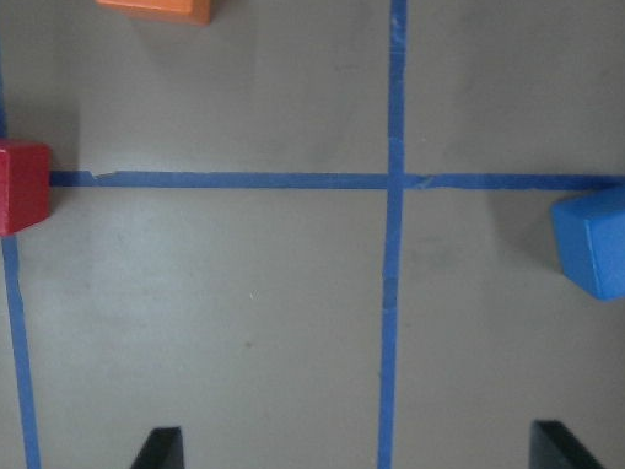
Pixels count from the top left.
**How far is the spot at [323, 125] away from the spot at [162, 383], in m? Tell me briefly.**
Approximately 0.204m.

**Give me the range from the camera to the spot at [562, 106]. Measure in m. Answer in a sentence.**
It's about 0.344m away.

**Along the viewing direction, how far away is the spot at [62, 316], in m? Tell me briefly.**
Close to 0.378m.

